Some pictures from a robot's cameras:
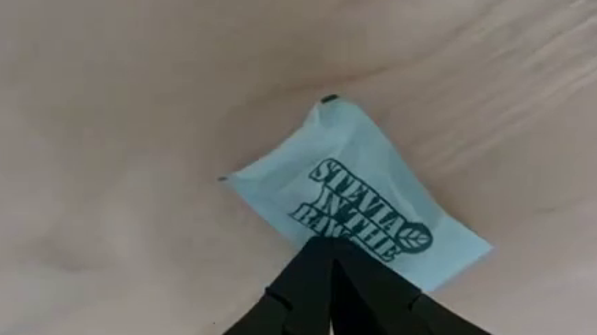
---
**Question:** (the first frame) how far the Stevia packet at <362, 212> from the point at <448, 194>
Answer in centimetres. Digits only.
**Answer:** 2.0

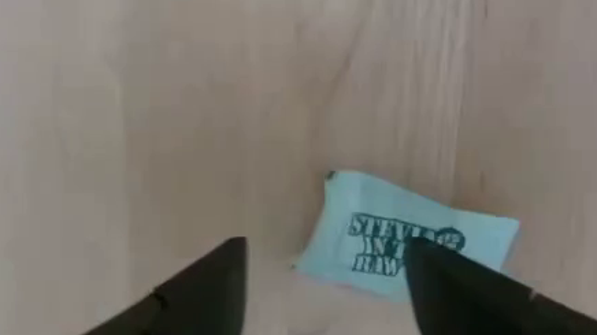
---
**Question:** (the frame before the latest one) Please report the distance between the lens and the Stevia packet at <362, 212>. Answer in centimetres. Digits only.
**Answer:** 9.5

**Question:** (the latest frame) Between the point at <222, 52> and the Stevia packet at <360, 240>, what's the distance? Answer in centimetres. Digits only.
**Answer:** 6.4

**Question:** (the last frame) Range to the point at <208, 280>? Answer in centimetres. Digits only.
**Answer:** 7.8

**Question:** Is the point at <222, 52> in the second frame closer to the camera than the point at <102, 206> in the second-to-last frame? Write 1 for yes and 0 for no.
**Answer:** 0

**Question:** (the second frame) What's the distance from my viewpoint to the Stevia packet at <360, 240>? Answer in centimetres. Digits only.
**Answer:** 12.5

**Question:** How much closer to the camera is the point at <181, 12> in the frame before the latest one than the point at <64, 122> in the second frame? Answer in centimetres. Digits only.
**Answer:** 3.7

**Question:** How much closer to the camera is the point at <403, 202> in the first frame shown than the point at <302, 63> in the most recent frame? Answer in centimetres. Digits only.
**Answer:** 2.3

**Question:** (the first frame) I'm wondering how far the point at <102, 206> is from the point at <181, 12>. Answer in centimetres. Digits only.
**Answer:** 4.5

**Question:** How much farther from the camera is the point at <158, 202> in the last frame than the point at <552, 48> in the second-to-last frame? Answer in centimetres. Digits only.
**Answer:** 3.3

